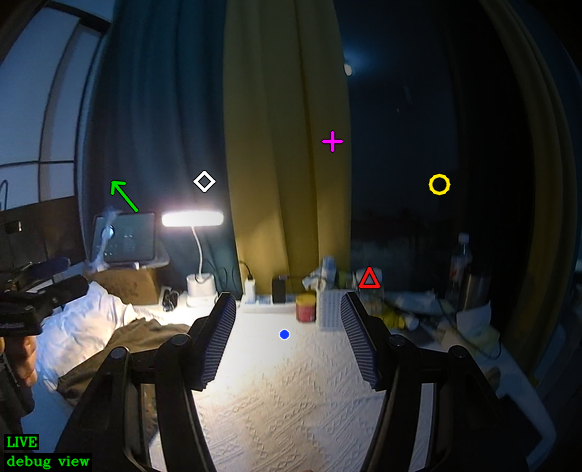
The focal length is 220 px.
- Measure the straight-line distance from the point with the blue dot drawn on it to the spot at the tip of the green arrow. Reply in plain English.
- From the point with the blue dot drawn on it to the spot at the tip of the green arrow it is 79.8 cm.
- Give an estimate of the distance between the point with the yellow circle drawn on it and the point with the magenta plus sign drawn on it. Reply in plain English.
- Measured in 3D, the distance from the point with the yellow circle drawn on it to the point with the magenta plus sign drawn on it is 59.1 cm.
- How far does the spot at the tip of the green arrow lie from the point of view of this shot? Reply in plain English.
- The spot at the tip of the green arrow appears at a camera distance of 63.8 cm.
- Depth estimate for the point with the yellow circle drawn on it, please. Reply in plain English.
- The distance between the lens and the point with the yellow circle drawn on it is 75.4 cm.
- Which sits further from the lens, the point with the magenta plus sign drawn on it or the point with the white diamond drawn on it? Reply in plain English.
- Of the point with the white diamond drawn on it and the point with the magenta plus sign drawn on it, the one farther from the camera is the point with the white diamond drawn on it.
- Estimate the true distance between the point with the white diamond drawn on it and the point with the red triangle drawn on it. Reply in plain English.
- The direct distance between the point with the white diamond drawn on it and the point with the red triangle drawn on it works out to 49.8 cm.
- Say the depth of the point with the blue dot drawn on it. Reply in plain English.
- The depth of the point with the blue dot drawn on it is 51.9 cm.
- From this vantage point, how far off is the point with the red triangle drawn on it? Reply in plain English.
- The distance from the camera to the point with the red triangle drawn on it is 50.6 cm.
